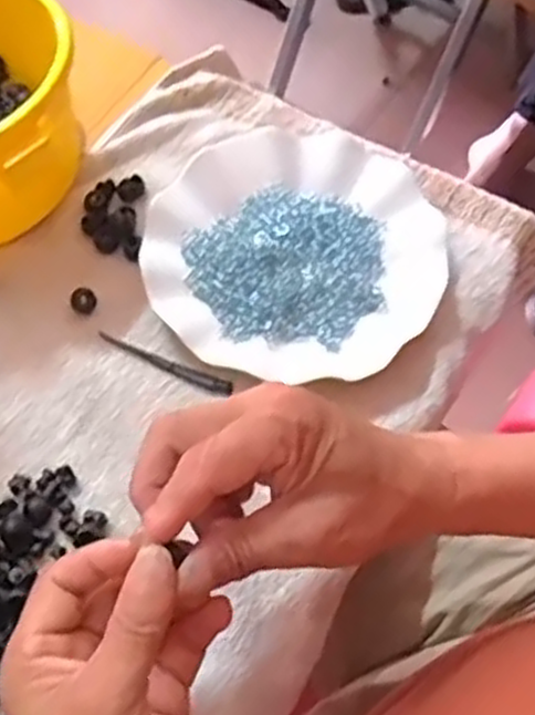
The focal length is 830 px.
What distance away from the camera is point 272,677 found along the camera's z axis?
0.407 m

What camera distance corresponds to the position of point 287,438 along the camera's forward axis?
31.9 centimetres

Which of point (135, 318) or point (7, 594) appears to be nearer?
point (7, 594)

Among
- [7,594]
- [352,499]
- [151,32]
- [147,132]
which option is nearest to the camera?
[352,499]

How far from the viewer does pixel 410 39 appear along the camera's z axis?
141.0cm

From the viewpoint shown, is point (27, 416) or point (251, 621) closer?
point (251, 621)

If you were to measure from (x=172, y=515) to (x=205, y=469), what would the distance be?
23 millimetres

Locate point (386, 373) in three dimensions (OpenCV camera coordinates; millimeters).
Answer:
(68, 11, 477)

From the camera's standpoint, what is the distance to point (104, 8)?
176.3 centimetres

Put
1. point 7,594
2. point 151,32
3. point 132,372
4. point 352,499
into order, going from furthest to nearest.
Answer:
1. point 151,32
2. point 132,372
3. point 7,594
4. point 352,499

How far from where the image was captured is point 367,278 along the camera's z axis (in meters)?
0.521

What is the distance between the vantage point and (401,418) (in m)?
0.481

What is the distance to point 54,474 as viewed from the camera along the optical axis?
0.455 m

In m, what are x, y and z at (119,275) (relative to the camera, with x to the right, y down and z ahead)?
(-0.094, -0.050, 0.534)

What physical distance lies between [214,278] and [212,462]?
20.8cm

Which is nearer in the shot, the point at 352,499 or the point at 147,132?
the point at 352,499

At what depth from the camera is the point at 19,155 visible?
1.526 feet

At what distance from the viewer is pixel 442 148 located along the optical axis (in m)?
1.358

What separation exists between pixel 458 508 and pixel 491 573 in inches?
6.12

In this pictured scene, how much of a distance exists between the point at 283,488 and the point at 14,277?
27.8 cm

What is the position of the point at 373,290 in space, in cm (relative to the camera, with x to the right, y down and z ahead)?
(6.5, -3.9, 51.8)

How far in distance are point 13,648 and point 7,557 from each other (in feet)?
0.357

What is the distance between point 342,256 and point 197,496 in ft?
0.800
